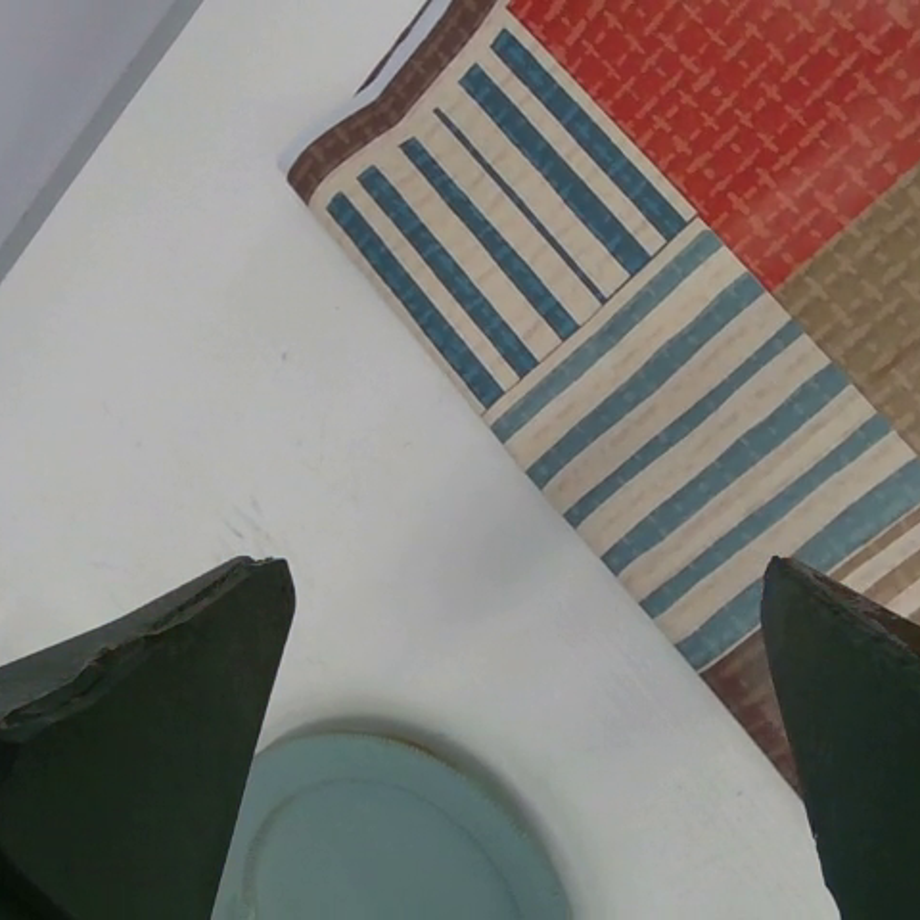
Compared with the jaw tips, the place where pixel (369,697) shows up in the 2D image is lower.
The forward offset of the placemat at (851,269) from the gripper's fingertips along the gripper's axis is 20cm.
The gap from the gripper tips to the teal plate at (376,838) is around 35cm.
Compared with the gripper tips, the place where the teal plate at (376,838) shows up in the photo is lower.
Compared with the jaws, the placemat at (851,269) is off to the right.
